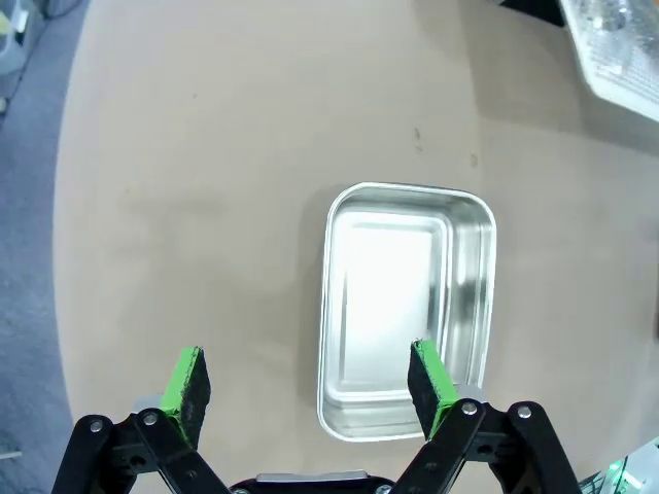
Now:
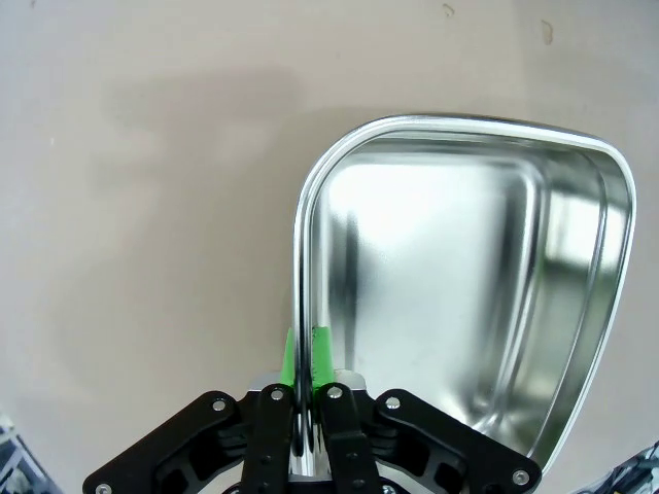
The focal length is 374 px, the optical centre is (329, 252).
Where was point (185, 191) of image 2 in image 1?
[276, 227]
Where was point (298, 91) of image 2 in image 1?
[342, 185]
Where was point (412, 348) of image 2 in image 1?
[391, 334]
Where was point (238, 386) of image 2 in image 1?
[280, 355]
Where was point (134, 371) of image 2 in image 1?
[210, 338]
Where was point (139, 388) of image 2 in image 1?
[209, 352]
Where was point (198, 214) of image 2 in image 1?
[281, 241]
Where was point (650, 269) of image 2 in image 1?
[554, 307]
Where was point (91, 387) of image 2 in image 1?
[169, 350]
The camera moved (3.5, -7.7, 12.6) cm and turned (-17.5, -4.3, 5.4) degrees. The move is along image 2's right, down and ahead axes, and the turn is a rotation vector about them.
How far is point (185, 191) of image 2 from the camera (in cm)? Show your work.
Match in image 1: (276, 227)
Lens distortion: too large to triangulate
Depth: about 14.9 cm
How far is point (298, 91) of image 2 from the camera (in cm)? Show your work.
Match in image 1: (342, 185)
Lens distortion: too large to triangulate
Depth: about 13.9 cm
